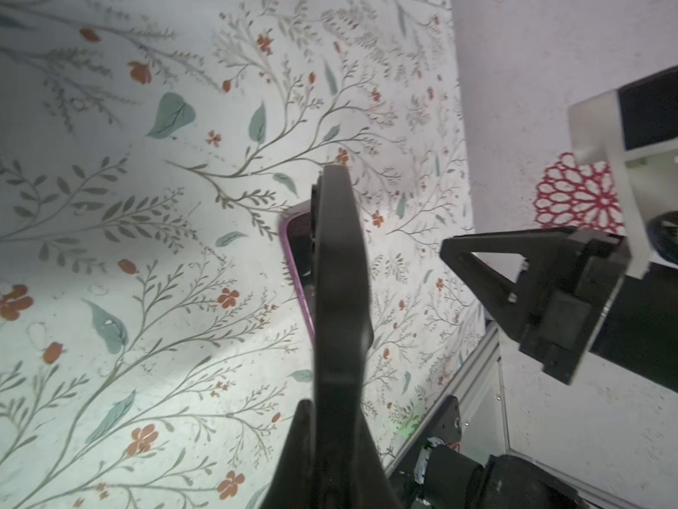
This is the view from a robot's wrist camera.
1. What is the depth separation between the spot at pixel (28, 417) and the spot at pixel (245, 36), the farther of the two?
Relative to the camera, the spot at pixel (245, 36) is deeper than the spot at pixel (28, 417) by 7.6 cm.
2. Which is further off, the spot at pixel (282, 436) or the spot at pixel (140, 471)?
Looking at the spot at pixel (282, 436) and the spot at pixel (140, 471), the one further back is the spot at pixel (282, 436).
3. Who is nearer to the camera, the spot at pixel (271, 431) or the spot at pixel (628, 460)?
Comparing how far the spot at pixel (271, 431) and the spot at pixel (628, 460) are from the camera, the nearer is the spot at pixel (271, 431).
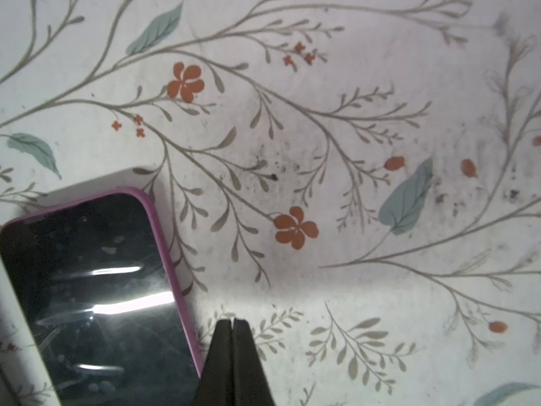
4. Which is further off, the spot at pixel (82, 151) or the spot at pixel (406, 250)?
Looking at the spot at pixel (82, 151) and the spot at pixel (406, 250), the one further back is the spot at pixel (406, 250).
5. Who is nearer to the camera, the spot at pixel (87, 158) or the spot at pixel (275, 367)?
Comparing how far the spot at pixel (87, 158) and the spot at pixel (275, 367) are from the camera, the nearer is the spot at pixel (87, 158).
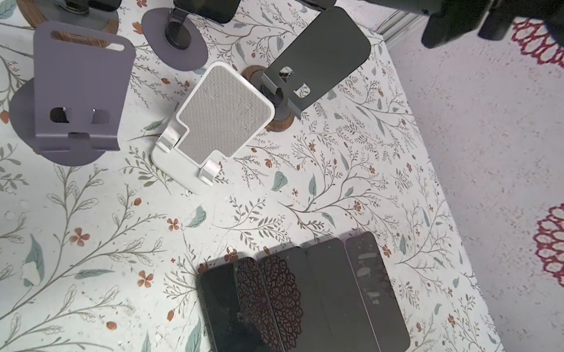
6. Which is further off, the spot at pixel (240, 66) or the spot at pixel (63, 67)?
Looking at the spot at pixel (240, 66) and the spot at pixel (63, 67), the one further back is the spot at pixel (240, 66).
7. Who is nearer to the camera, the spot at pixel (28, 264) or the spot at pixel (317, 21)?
Comparing how far the spot at pixel (28, 264) and the spot at pixel (317, 21) are from the camera, the nearer is the spot at pixel (28, 264).
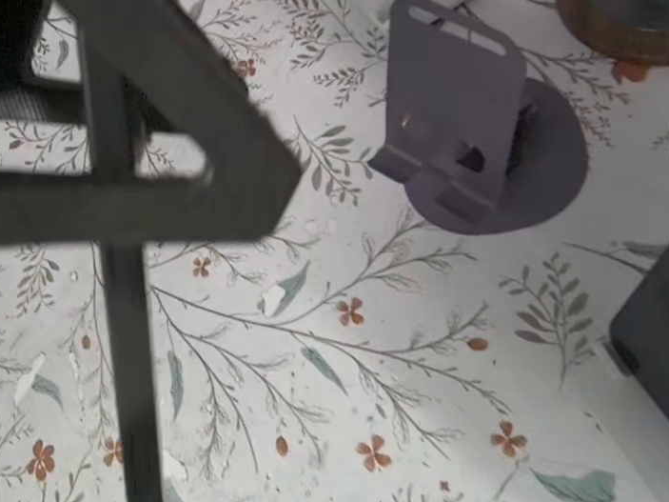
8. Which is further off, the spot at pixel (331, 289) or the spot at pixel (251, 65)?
Looking at the spot at pixel (331, 289) and the spot at pixel (251, 65), the one further back is the spot at pixel (251, 65).
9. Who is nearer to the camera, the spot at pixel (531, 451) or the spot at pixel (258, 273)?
Comparing how far the spot at pixel (531, 451) and the spot at pixel (258, 273) are from the camera, the nearer is the spot at pixel (531, 451).
